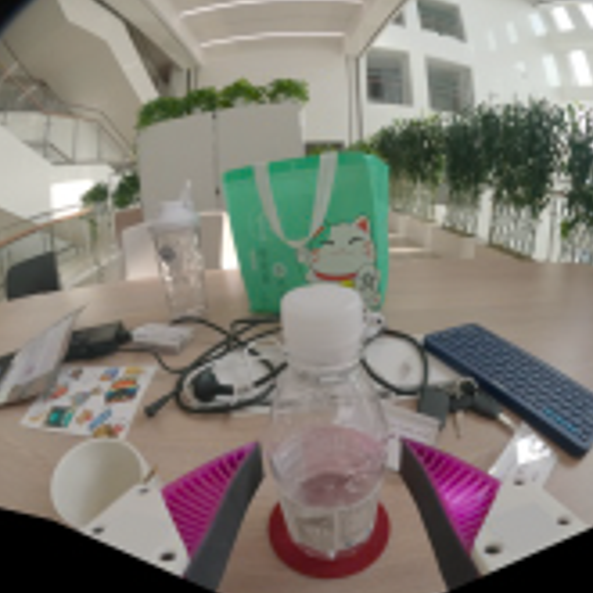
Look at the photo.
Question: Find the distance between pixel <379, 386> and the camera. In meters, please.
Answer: 0.321 m

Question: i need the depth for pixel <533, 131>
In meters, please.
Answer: 1.680 m

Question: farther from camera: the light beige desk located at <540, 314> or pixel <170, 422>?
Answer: the light beige desk located at <540, 314>

